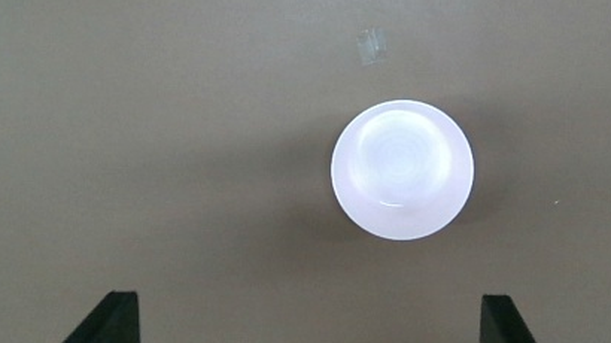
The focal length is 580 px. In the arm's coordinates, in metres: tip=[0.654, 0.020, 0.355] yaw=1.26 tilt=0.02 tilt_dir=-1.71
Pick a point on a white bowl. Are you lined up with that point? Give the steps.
White bowl: at (401, 161)
Spot straight below the gripper: (348, 118)
Offset right in the picture ≈ 0.049 m
Offset up in the picture ≈ -0.040 m
Picture right, in the arm's axes = (cos(yaw), sin(yaw)) = (cos(1.26), sin(1.26)) = (0.306, 0.952)
Picture up, in the arm's axes = (-sin(yaw), cos(yaw)) = (-0.952, 0.306)
Move = offset right · picture right + offset up · picture up = 0.049 · (0.306, 0.952) + (-0.040) · (-0.952, 0.306) = (0.053, 0.034) m
Target = tip + move = (0.654, 0.020) + (0.053, 0.034) = (0.707, 0.054) m
Length of the move = √(0.053² + 0.034²) = 0.063 m
Lined up (within 0.02 m)? 0.063 ≥ 0.02, so no
